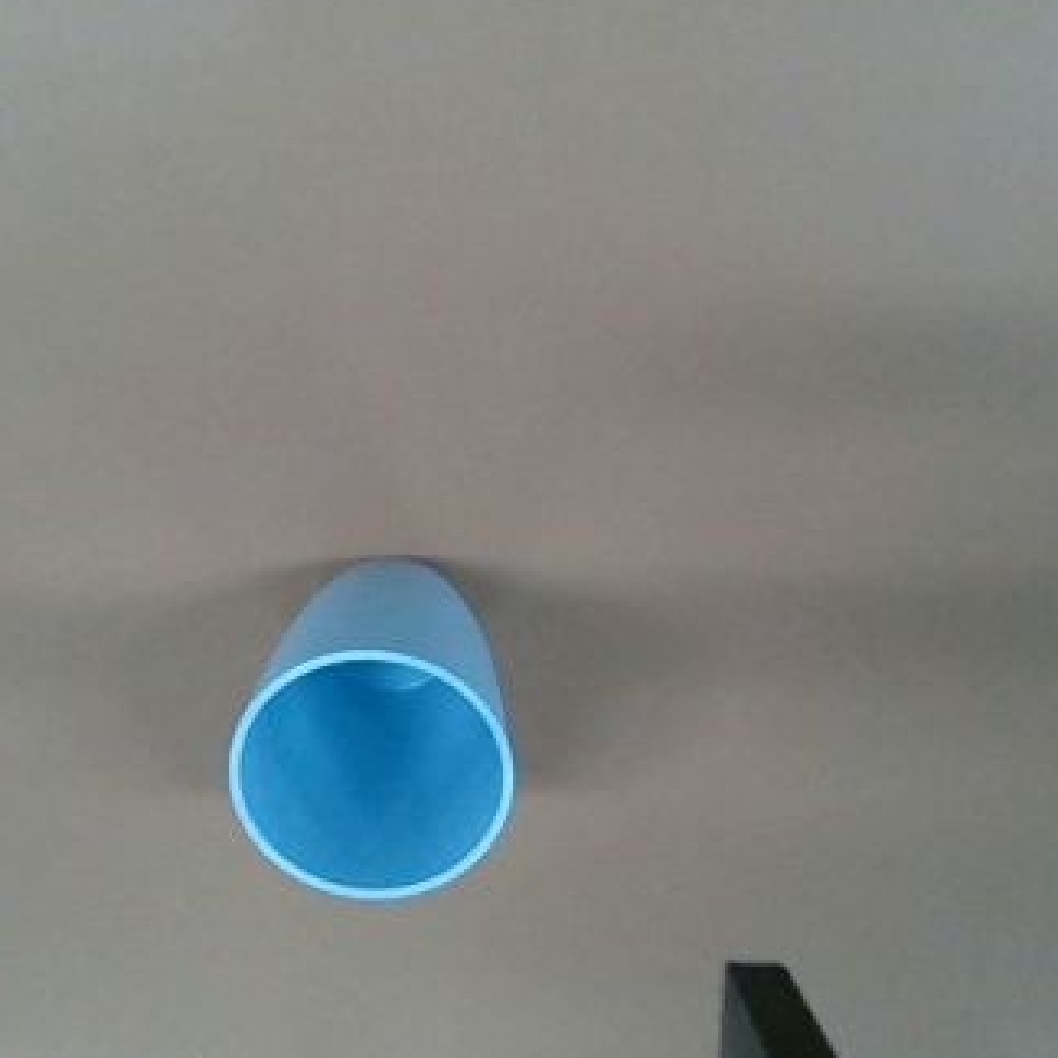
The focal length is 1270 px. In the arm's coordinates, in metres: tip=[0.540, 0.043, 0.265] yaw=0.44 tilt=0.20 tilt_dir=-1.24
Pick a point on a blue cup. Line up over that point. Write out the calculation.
Blue cup: at (367, 759)
Where the gripper would land: (422, 461)
Error right in the picture ≈ -0.018 m
Error up in the picture ≈ -0.090 m
Picture right, in the arm's axes = (cos(yaw), sin(yaw)) = (cos(0.44), sin(0.44)) = (0.905, 0.426)
Picture up, in the arm's axes = (-sin(yaw), cos(yaw)) = (-0.426, 0.905)
Move = error right × picture right + error up × picture up = -0.018 × (0.905, 0.426) + (-0.090) × (-0.426, 0.905) = (0.022, -0.089) m
Target = tip + move = (0.540, 0.043) + (0.022, -0.089) = (0.562, -0.046) m
Distance to move = √(0.022² + (-0.089)²) = 0.092 m
Lined up already (within 0.02 m)? 0.092 ≥ 0.02, so no
